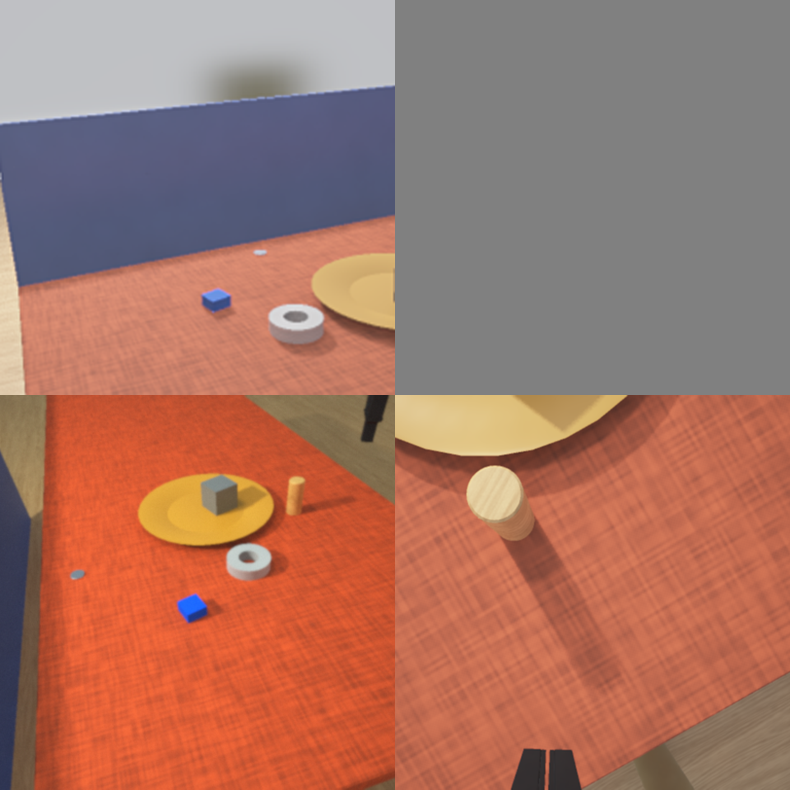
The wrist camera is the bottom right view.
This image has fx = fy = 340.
**gripper axis vs the cylinder: inside 47 millimeters?
(a) No (b) Yes**
a

**What distance is the cylinder from the camera at?
(a) 86 millimeters (b) 45 millimeters (c) 162 millimeters (d) 305 millimeters**
c

